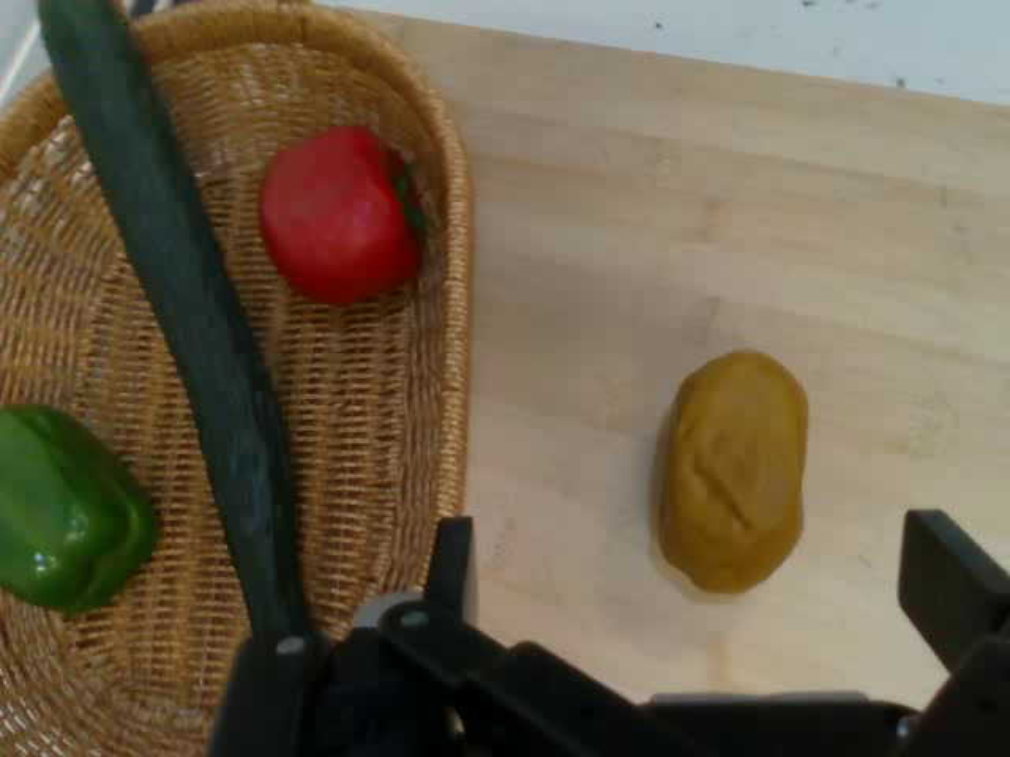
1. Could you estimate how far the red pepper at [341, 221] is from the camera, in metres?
about 0.39 m
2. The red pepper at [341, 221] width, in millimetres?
about 67 mm
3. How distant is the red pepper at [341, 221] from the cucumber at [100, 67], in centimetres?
about 13 cm
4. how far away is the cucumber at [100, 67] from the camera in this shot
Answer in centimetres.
about 41 cm
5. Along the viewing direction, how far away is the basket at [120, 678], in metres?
about 0.41 m
